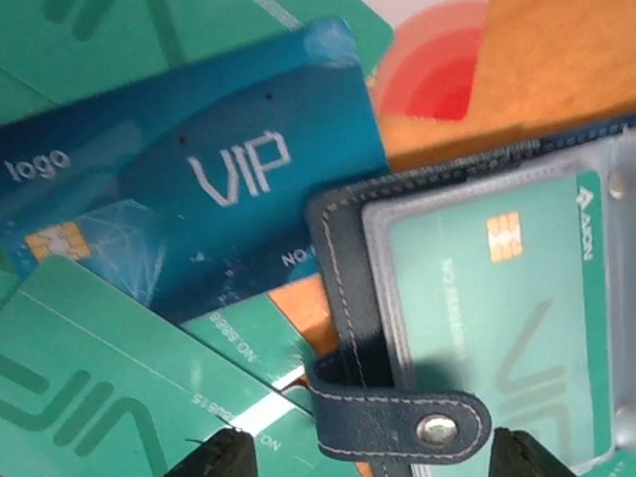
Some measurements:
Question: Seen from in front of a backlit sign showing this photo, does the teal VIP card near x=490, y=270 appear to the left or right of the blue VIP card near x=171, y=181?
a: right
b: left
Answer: a

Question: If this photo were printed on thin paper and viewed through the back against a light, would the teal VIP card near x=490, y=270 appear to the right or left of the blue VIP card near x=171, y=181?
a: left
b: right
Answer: a

